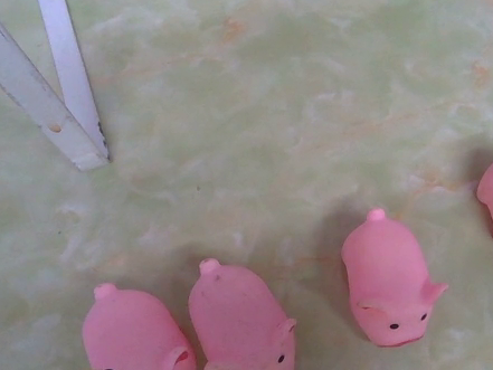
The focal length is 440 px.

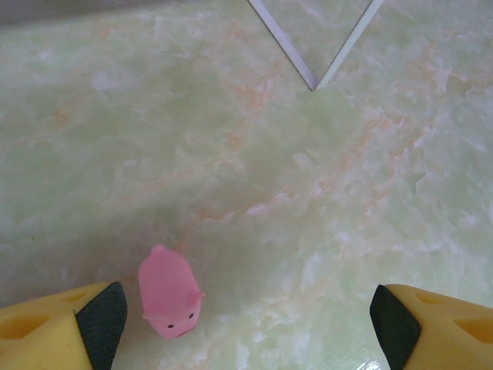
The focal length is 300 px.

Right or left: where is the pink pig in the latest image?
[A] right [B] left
B
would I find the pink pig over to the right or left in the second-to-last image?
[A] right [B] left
B
